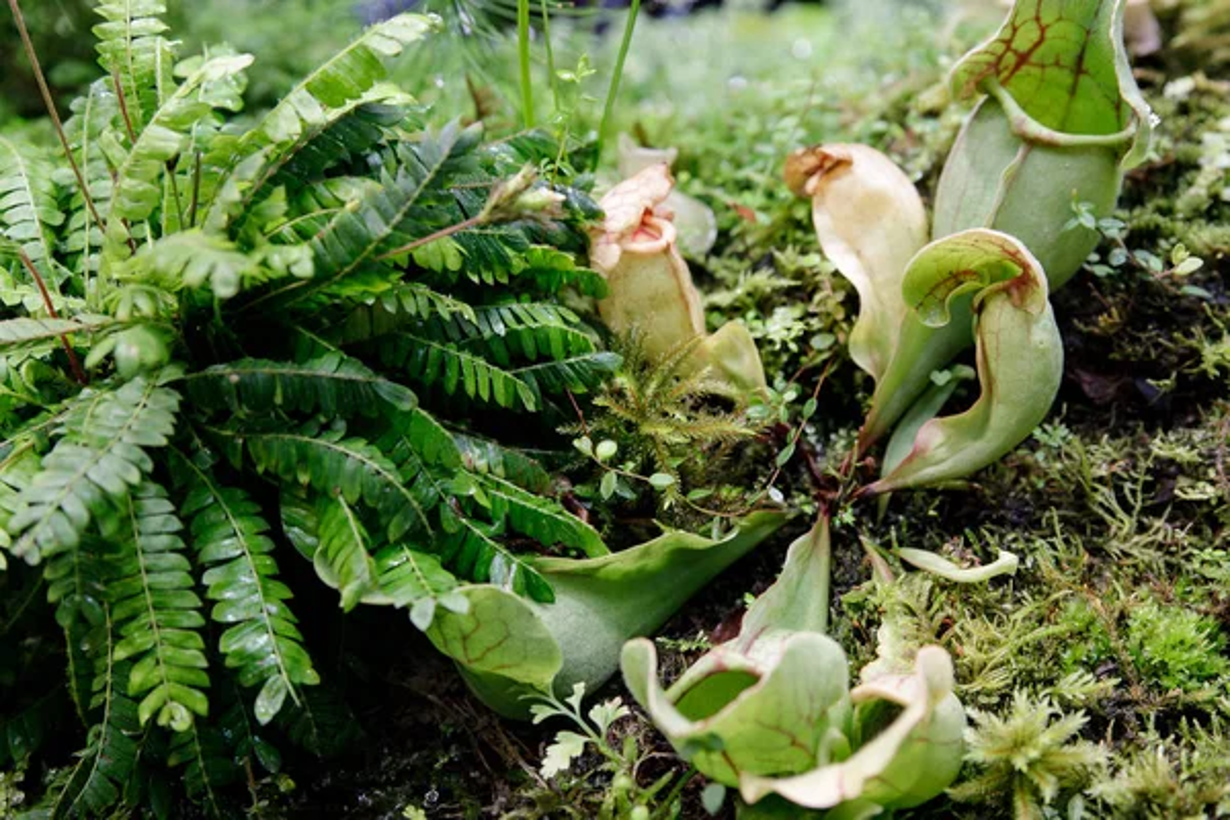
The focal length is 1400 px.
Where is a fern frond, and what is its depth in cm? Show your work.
Pixel: (247, 591)
Edges: (177, 454), (281, 706)
Apparent size = √((281 - 177)² + (706 - 454)²) = 273 px
Physical size ≈ 8.0 cm
Depth = focal length × physical size / apparent size = 1400 × 8.0 / 273 = 41.0 cm
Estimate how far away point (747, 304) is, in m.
0.542
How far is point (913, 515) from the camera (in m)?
0.486
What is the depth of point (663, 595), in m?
0.453
